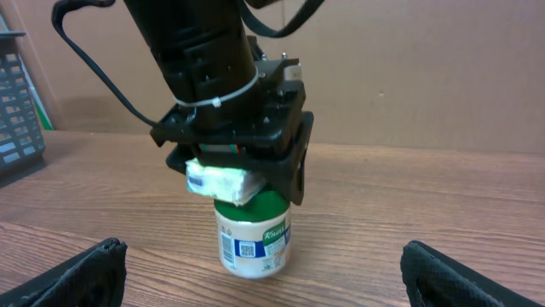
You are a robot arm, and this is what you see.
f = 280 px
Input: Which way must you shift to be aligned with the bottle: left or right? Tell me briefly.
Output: Going by the photo, left.
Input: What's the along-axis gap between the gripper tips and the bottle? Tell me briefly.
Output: Around 9.7 cm to go.
